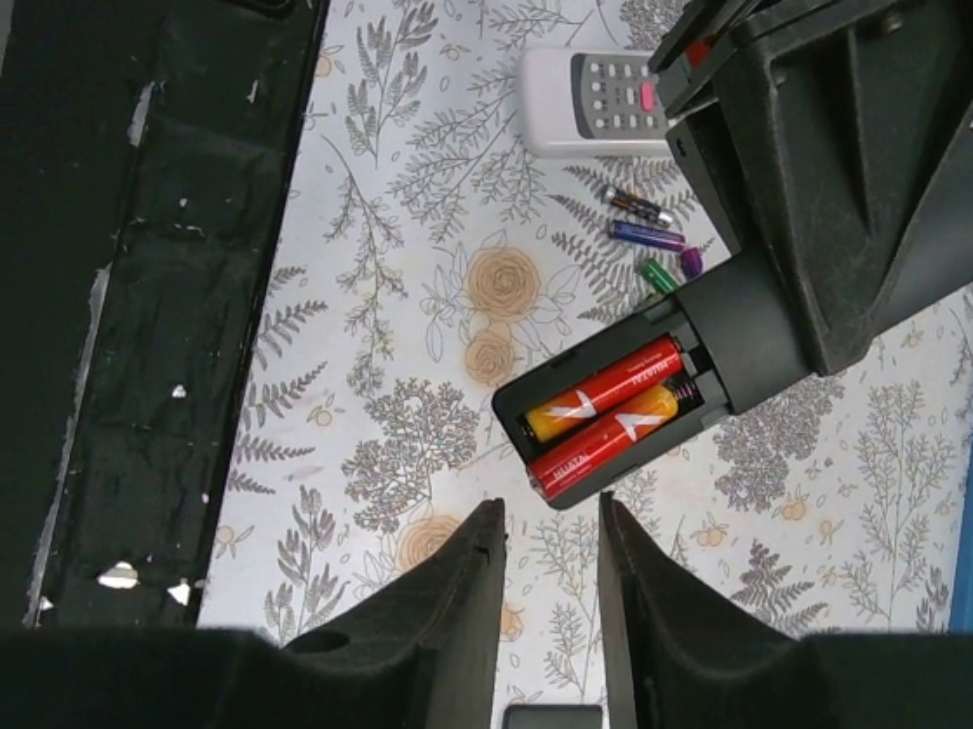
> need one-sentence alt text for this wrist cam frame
A black gripper holds an open battery compartment with two red and yellow cells above a floral-patterned surface.
> The grey-white remote at column 589, row 79 is on the left or the right of the end effector?
right
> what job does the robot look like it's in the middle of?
loading or swapping batteries in a device
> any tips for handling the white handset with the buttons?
grip its sides, avoid pressing buttons
> Tool tip moves 0.65m along its heading. Still short of the grey-white remote at column 589, row 79 afterwards? (yes/no)
No.
